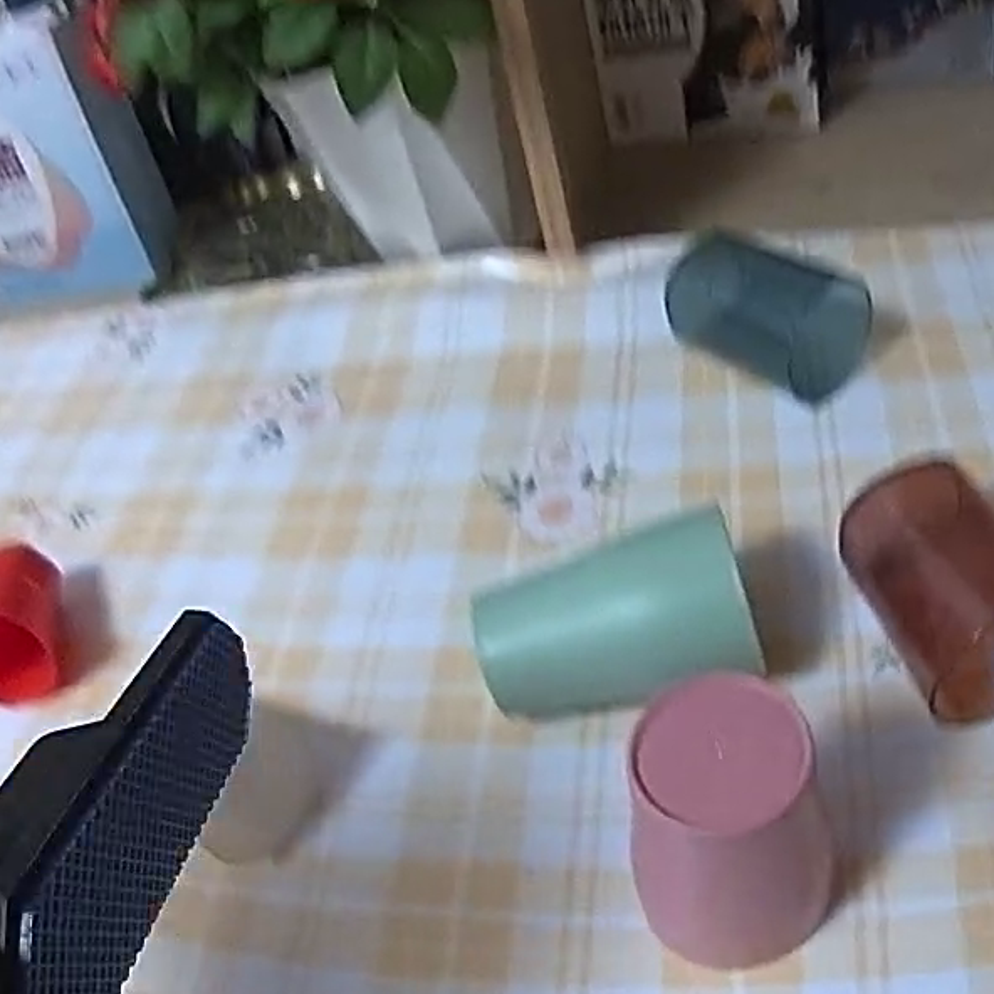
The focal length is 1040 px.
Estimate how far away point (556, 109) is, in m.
0.617
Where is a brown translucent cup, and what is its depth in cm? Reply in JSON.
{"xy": [944, 571], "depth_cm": 36.2}
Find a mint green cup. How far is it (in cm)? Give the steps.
Location: (598, 632)
Opposite edges: (479, 659), (743, 586)
Span in the image = √((743 − 479)² + (659 − 586)²) = 274 px
True span ≈ 10.4 cm
Depth = focal length × true span / span in the image = 1040 × 10.4 / 274 = 39.5 cm
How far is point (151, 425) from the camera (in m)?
0.598
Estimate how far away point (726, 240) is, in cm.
54.7
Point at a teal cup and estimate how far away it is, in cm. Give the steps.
Location: (795, 321)
Opposite edges: (675, 266), (864, 357)
Span in the image = √((864 − 675)² + (357 − 266)²) = 210 px
True span ≈ 11.0 cm
Depth = focal length × true span / span in the image = 1040 × 11.0 / 210 = 54.5 cm
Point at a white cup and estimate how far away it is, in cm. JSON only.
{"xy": [272, 791], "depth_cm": 36.5}
